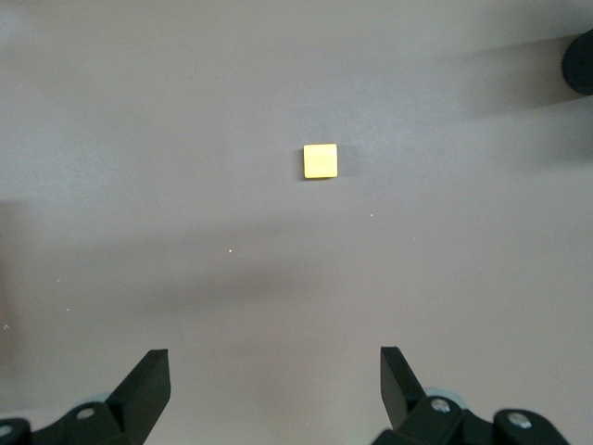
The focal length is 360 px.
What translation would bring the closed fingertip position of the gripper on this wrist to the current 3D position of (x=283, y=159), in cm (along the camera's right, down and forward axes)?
(-1.5, -16.5, 42.7)

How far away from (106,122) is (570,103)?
29.56 inches

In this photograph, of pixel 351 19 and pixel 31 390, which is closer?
pixel 351 19

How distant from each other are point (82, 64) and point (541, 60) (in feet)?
2.40

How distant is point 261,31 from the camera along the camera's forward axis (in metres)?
0.56

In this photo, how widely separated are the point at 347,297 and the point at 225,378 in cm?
26.9

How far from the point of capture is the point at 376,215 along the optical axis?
599 mm

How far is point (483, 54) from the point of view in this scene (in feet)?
1.83

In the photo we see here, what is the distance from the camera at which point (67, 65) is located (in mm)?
577

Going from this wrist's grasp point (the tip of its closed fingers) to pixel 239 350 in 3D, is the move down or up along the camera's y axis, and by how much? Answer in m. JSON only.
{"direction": "down", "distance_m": 0.167}

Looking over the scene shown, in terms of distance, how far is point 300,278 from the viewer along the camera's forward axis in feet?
2.03

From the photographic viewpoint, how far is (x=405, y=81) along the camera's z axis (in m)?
0.57

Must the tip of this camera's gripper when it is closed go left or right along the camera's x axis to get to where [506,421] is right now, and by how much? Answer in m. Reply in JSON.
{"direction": "right", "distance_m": 0.067}

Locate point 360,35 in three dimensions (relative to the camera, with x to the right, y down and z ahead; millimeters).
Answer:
(97, -296, 559)

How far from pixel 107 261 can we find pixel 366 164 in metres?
0.47

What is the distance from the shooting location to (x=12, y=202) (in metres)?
0.61

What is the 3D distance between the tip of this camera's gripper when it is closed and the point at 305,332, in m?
0.49

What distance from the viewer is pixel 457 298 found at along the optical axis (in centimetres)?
61.5

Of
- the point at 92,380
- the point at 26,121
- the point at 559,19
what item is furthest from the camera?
the point at 92,380

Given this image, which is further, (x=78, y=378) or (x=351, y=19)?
(x=78, y=378)

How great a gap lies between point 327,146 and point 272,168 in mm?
103

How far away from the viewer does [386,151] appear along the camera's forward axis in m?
0.58

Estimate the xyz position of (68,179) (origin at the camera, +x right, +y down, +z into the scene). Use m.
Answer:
(-0.392, -0.076, 0.604)

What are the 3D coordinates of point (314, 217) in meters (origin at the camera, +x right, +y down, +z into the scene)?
(0.026, -0.011, 0.603)

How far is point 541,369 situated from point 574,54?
522 millimetres

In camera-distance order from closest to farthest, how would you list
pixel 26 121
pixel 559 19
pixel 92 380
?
pixel 559 19 < pixel 26 121 < pixel 92 380
